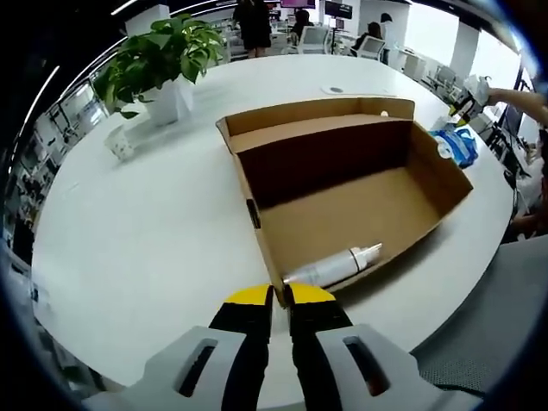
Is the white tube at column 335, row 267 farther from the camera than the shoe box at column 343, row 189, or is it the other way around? shoe box
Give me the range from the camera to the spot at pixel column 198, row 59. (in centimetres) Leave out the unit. 29.1
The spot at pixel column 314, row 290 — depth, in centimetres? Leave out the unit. 9.5
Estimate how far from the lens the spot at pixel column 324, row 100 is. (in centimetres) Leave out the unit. 31.8
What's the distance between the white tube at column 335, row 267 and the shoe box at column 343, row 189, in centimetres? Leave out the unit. 12.7
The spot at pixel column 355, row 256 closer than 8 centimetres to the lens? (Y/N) N.
